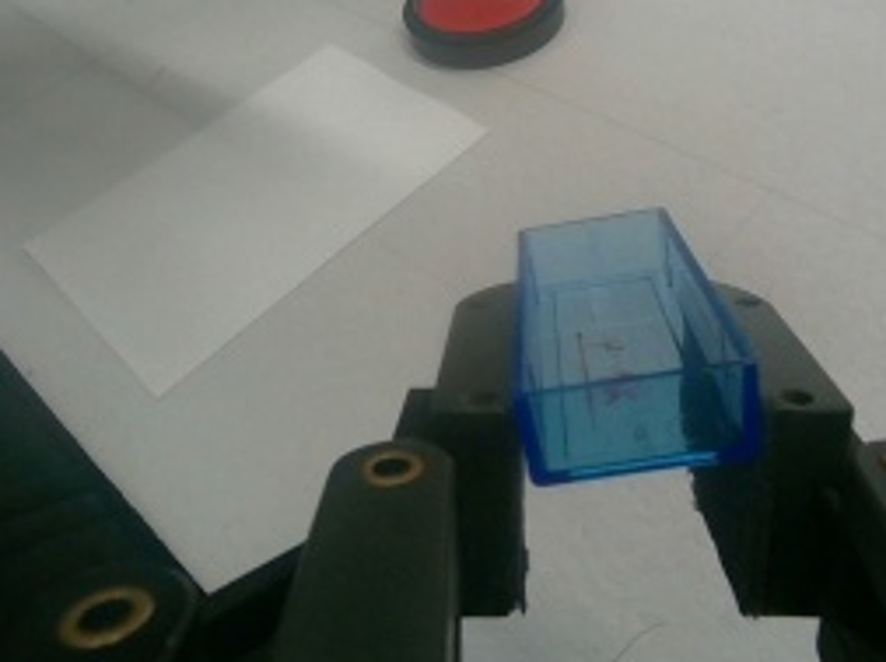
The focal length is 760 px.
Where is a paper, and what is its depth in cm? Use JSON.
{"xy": [180, 253], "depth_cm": 27.1}
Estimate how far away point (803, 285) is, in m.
0.226
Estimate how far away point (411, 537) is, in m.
0.062
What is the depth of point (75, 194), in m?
0.300
